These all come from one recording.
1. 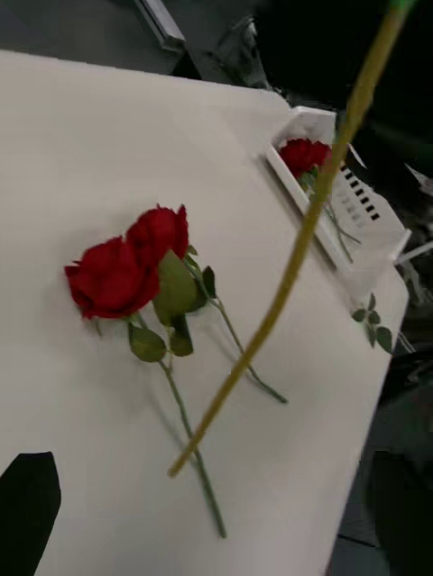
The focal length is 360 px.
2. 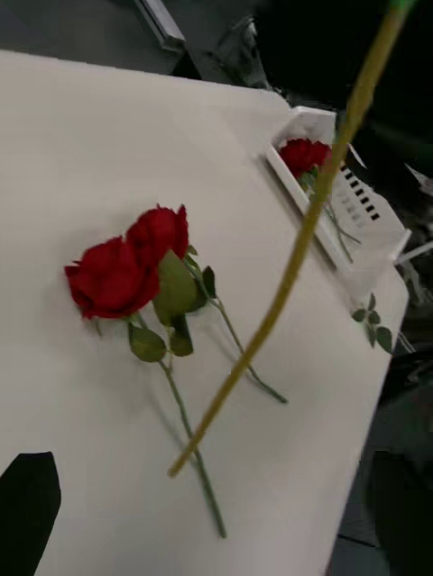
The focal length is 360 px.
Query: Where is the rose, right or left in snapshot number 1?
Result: Left
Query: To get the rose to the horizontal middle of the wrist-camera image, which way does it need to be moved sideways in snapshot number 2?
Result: Right
